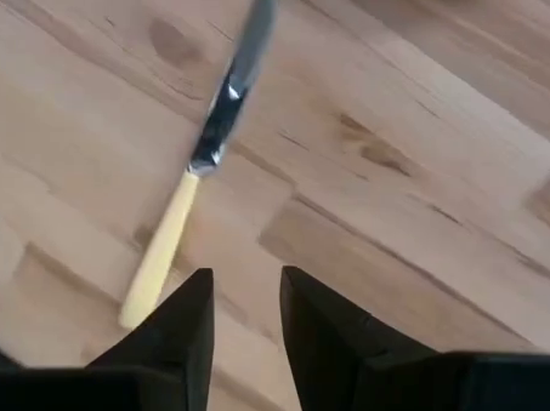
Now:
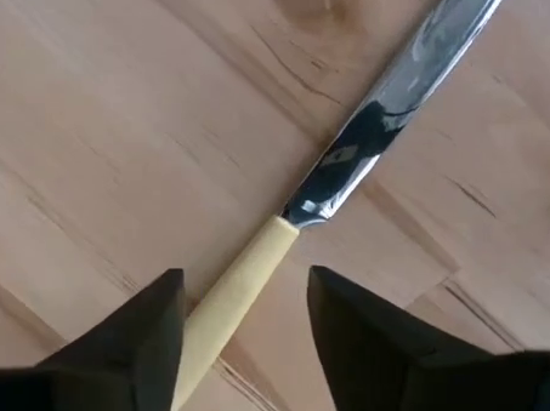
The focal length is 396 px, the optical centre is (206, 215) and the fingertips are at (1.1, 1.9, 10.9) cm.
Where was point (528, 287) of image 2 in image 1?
[341, 188]
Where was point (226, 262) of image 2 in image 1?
[163, 206]
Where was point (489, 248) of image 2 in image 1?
[310, 168]
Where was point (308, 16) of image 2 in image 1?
[177, 59]
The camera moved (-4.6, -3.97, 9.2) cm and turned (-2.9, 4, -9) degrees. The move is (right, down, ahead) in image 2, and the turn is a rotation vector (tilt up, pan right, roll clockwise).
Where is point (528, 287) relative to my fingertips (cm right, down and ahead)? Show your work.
In image 1: (341, 188)
Lens distortion: small
Without the rotation = (341, 188) rotated by (2.9, -4, 9) degrees = (315, 188)
Parallax in x = 315 - 528 = -213 px
Pixels from centre = 315 - 206 = 109 px
Depth = (focal length * move right - pixels from centre * move ahead) / parallax = (396 * (-4.6) - 109 * 9.2) / (-213) = (-1821.6 - 1002.8) / (-213) = -2824.4 / (-213) = 13.3 cm
Right of the camera ≈ 11.0 cm
Down from the camera ≈ 2.5 cm
Offset = (right, down, depth) - fingertips = (11.0, 2.5, 13.3) - (1.1, 1.9, 10.9) = (9.9, 0.6, 2.4) cm
Is that point where the fingertips would close? no
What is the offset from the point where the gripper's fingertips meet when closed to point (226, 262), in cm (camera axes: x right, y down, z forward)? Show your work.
In image 1: (163, 206)
Lens distortion: small
Without the rotation = (163, 206) rotated by (2.9, -4, 9) degrees = (138, 177)
Parallax in x = 138 - 226 = -88 px
Pixels from centre = 138 - 206 = -68 px
Depth = (focal length * move right - pixels from centre * move ahead) / parallax = (396 * (-4.6) - (-68) * 9.2) / (-88) = (-1821.6 - (-625.6)) / (-88) = -1196 / (-88) = 13.6 cm
Right of the camera = (x - centre x) * depth / focal length = (226 - 206) * 13.6 / 396 = 0.7 cm
Down from the camera = (y - centre y) * depth / focal length = (262 - 215) * 13.6 / 396 = 1.6 cm
Offset = (right, down, depth) - fingertips = (0.7, 1.6, 13.6) - (1.1, 1.9, 10.9) = (-0.4, -0.3, 2.7) cm
Is that point where the fingertips would close? no
